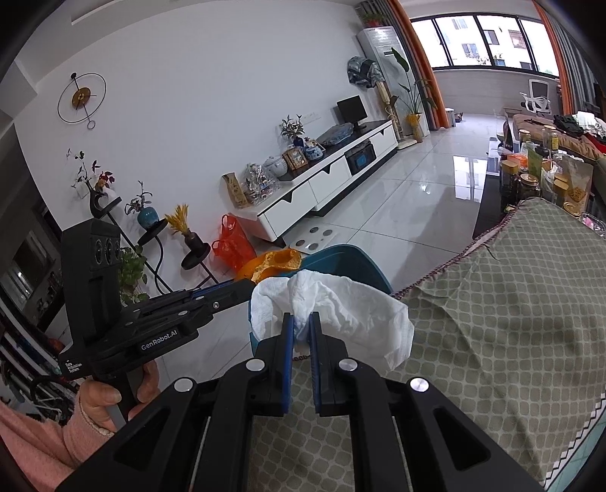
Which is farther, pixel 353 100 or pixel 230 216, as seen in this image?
pixel 353 100

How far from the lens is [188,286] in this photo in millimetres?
1568

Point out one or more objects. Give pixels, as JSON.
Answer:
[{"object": "crumpled white tissue", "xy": [341, 307]}]

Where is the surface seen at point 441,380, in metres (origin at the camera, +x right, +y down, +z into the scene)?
(0.097, 0.081, 0.121)

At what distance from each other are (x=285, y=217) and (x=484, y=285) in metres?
1.560

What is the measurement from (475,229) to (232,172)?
1594 mm

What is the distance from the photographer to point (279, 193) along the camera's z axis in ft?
5.331

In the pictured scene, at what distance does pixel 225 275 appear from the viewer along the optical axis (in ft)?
5.586

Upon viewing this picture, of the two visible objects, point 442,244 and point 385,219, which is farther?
point 385,219

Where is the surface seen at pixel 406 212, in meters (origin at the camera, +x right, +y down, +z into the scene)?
(0.748, -0.333, 1.479)

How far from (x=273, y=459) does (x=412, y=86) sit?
344.5cm

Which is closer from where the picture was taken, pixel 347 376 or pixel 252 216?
pixel 347 376

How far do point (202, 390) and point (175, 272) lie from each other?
1.643 metres

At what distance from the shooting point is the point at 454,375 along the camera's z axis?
0.389 ft

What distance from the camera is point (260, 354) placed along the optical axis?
8.9 centimetres

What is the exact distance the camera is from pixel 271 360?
0.084m

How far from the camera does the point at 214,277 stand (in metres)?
1.626

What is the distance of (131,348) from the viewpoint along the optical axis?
11.1 centimetres
